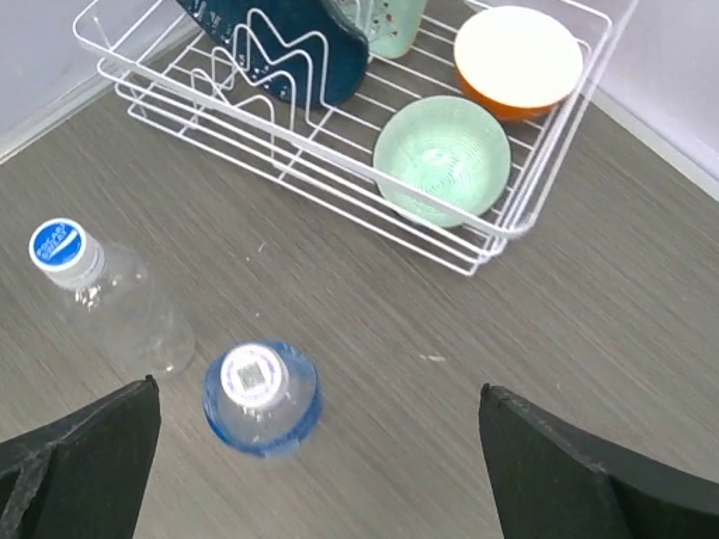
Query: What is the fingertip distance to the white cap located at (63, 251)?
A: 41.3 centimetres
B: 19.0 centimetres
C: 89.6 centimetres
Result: B
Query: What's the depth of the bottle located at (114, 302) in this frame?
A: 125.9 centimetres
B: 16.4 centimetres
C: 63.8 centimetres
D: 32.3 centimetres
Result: D
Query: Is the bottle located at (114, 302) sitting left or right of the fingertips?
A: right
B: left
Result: B
